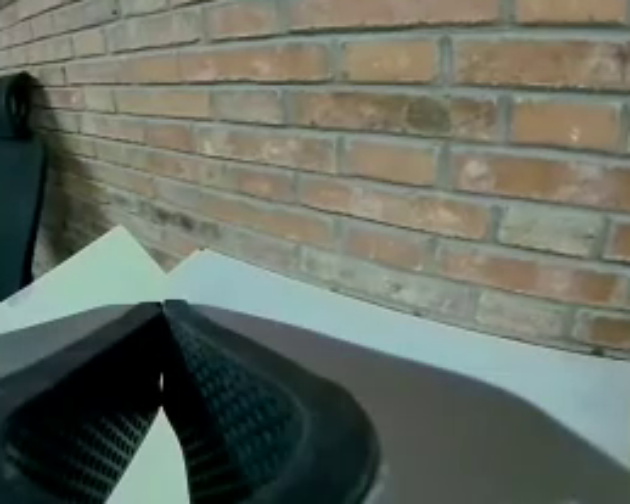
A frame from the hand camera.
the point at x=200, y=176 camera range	59.0 cm
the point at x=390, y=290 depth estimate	55.8 cm
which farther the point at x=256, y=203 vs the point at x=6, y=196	The point at x=6, y=196
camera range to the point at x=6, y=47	64.3 cm
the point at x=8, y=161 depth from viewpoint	67.0 cm
